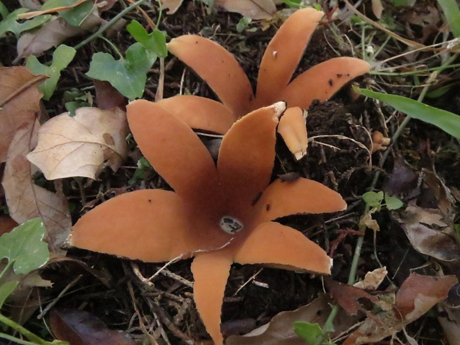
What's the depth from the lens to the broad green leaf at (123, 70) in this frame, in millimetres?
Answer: 244 mm
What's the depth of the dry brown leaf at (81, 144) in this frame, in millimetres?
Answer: 232 mm
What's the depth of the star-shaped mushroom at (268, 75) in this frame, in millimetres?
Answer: 243 mm
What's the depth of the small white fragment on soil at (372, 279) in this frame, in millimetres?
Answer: 217 mm
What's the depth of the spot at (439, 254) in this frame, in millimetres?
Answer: 225 mm
